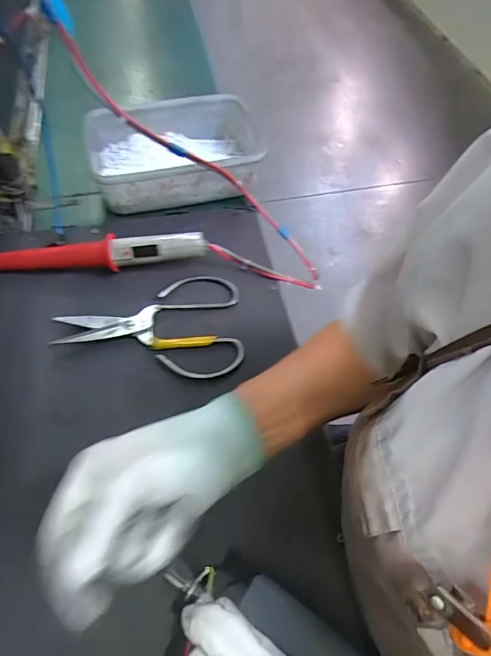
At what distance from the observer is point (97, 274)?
0.52m

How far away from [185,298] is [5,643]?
338 mm

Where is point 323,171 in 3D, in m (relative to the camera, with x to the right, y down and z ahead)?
(0.334, -0.667, 1.860)

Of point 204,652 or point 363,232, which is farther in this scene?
point 363,232

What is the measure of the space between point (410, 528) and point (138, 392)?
29.9 centimetres

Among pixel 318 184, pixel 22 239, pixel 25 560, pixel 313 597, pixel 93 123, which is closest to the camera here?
pixel 313 597

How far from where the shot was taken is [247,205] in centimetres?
60.6

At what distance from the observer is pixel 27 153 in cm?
68.4

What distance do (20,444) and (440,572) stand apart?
371 mm

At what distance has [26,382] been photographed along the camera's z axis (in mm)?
450

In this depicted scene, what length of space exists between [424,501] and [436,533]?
0.044 ft

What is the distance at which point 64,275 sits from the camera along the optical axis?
0.52m

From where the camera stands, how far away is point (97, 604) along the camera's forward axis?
0.25m

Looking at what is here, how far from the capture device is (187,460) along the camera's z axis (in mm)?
270

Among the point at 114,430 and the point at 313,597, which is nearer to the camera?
the point at 313,597

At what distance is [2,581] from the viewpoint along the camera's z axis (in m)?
0.34

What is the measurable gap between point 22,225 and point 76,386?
0.25 metres

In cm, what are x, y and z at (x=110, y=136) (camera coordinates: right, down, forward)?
(-19.8, -28.0, 63.6)

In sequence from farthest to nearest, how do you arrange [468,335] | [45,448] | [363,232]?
[363,232]
[45,448]
[468,335]

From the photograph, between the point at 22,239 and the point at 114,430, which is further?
the point at 22,239

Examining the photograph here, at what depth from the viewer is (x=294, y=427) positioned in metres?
0.33

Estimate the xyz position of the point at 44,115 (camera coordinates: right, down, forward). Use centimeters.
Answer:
(-33.3, -35.1, 72.0)

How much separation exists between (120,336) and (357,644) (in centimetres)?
34.0
